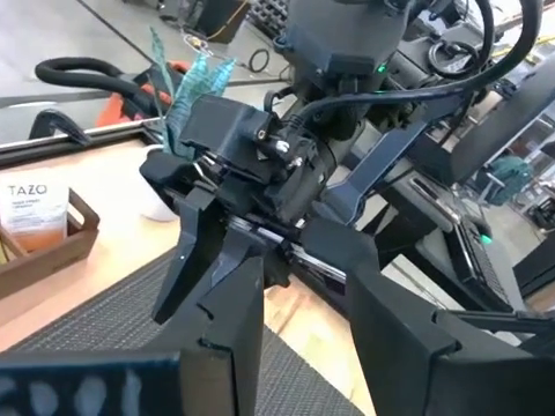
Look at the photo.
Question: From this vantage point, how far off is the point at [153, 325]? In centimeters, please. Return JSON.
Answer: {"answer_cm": 43.1}

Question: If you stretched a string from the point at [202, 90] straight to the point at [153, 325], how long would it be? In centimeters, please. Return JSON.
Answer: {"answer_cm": 30.9}

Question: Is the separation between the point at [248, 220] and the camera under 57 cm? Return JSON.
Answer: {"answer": true}

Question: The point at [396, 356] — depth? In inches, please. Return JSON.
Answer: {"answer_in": 2.9}

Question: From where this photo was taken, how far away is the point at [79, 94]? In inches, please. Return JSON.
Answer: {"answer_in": 90.4}

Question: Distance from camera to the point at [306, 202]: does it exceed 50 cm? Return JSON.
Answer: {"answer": false}

